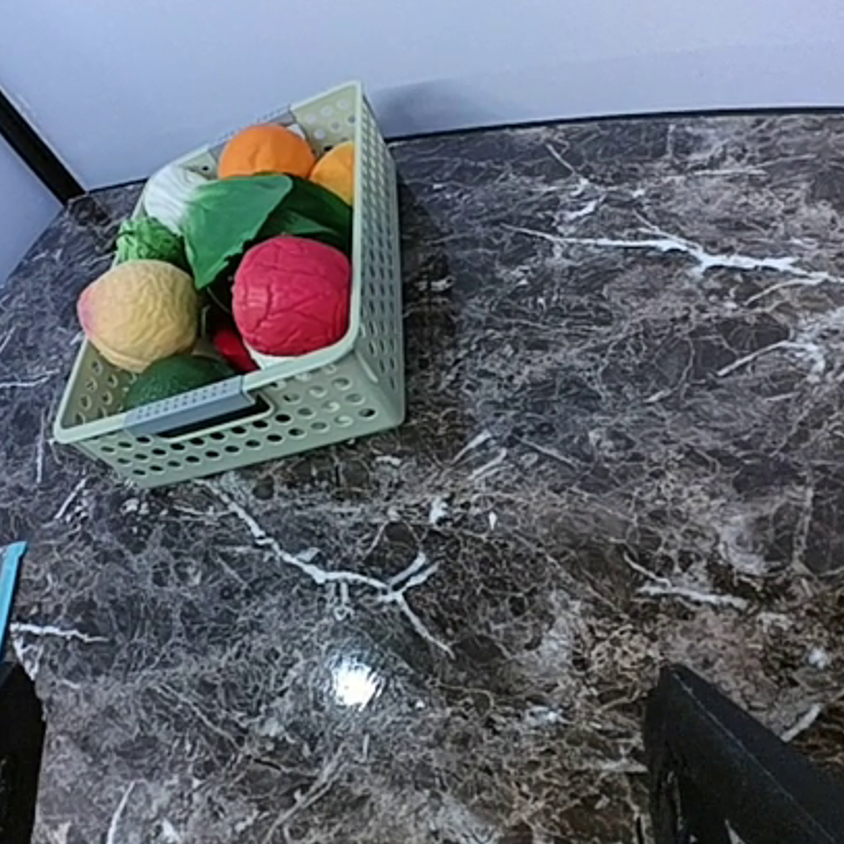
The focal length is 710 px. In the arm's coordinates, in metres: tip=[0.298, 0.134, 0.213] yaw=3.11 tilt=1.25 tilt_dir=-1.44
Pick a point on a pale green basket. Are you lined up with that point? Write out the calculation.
Pale green basket: at (334, 395)
Spot straight below the gripper: (578, 817)
Error right in the picture ≈ -0.083 m
Error up in the picture ≈ 0.216 m
Picture right, in the arm's axes = (cos(yaw), sin(yaw)) = (cos(3.11), sin(3.11)) = (-1.000, 0.032)
Picture up, in the arm's axes = (-sin(yaw), cos(yaw)) = (-0.032, -1.000)
Move = error right · picture right + error up · picture up = -0.083 · (-1.000, 0.032) + 0.216 · (-0.032, -1.000) = (0.076, -0.219) m
Goal = tip + move = (0.298, 0.134) + (0.076, -0.219) = (0.374, -0.085) m
Distance to move = √(0.076² + (-0.219)²) = 0.232 m
Lined up (within 0.02 m)? 0.232 ≥ 0.02, so no
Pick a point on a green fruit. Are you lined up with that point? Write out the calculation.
Green fruit: at (160, 374)
Spot straight below the gripper: (578, 817)
Error right in the picture ≈ -0.192 m
Error up in the picture ≈ 0.259 m
Picture right, in the arm's axes = (cos(yaw), sin(yaw)) = (cos(3.11), sin(3.11)) = (-1.000, 0.032)
Picture up, in the arm's axes = (-sin(yaw), cos(yaw)) = (-0.032, -1.000)
Move = error right · picture right + error up · picture up = -0.192 · (-1.000, 0.032) + 0.259 · (-0.032, -1.000) = (0.184, -0.265) m
Goal = tip + move = (0.298, 0.134) + (0.184, -0.265) = (0.482, -0.131) m
Distance to move = √(0.184² + (-0.265)²) = 0.323 m
Lined up (within 0.02 m)? 0.323 ≥ 0.02, so no
